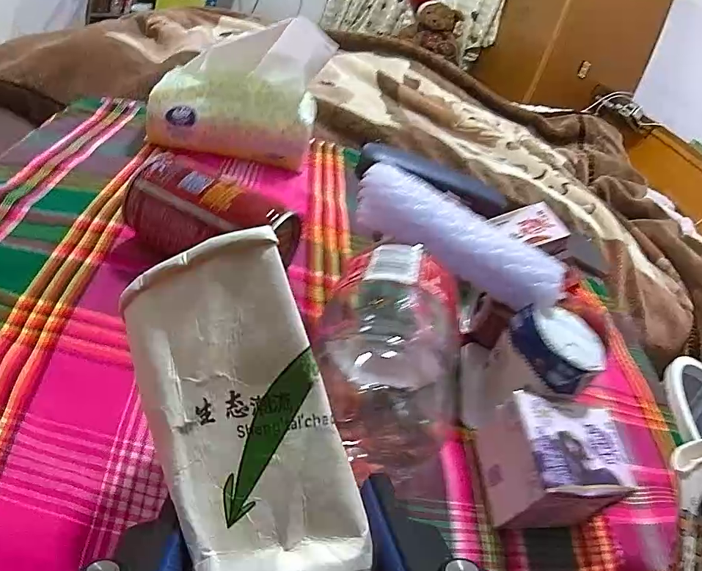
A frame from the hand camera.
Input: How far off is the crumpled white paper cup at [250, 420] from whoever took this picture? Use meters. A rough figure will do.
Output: About 0.09 meters
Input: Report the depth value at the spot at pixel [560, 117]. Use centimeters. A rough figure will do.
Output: About 156 centimeters
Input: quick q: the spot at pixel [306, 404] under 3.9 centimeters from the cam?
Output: No
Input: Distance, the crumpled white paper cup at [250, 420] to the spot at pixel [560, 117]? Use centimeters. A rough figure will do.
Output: About 184 centimeters
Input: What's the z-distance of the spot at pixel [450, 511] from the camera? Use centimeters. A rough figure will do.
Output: About 17 centimeters
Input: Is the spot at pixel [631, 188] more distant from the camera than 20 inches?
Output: Yes
